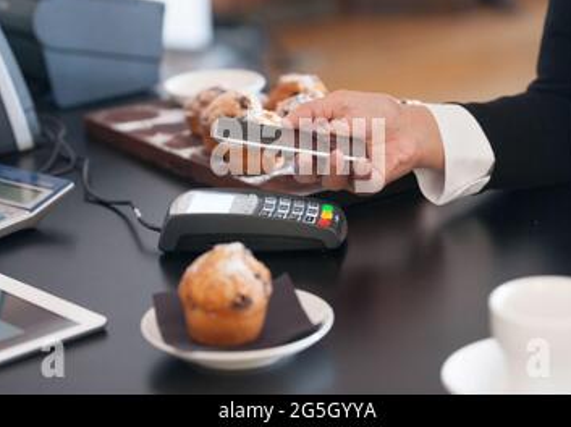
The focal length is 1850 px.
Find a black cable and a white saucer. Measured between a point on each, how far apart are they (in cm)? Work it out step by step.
Black cable: pixel (84, 173), depth ≈ 177.8 cm
White saucer: pixel (253, 355), depth ≈ 132.9 cm
Gap across the image ≈ 21.6 cm
Depth gap = 177.8 - 132.9 = 44.9 cm
Total distance = √(gap across the image² + depth gap²) = √(21.6² + 44.9²) = 49.8 cm
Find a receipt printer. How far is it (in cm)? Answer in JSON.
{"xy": [80, 39], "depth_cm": 205.7}
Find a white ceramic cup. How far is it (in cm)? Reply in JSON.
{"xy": [562, 333], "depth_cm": 123.8}
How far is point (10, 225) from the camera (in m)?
1.610
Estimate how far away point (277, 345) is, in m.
1.347
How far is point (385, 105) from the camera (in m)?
1.638
